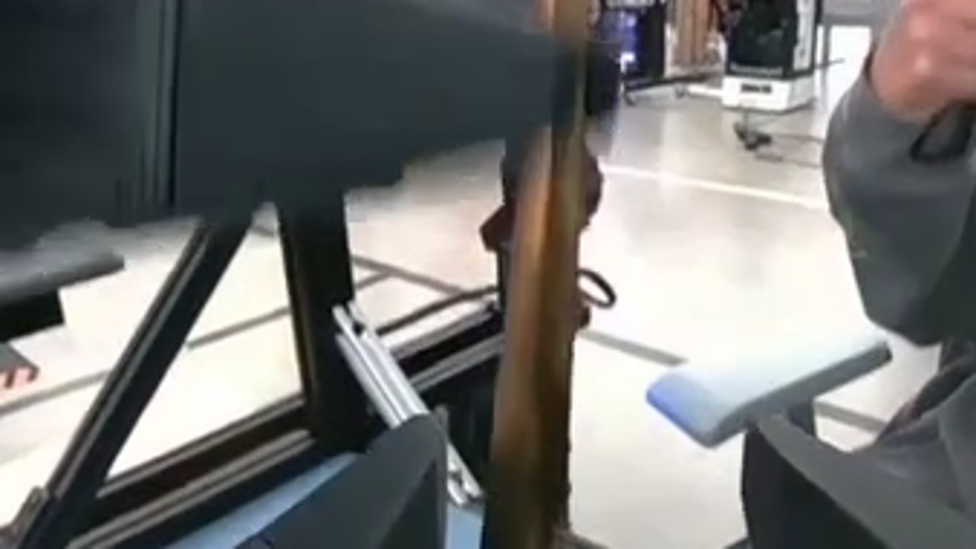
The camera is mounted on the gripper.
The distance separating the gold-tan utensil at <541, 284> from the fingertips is 2.8 centimetres.
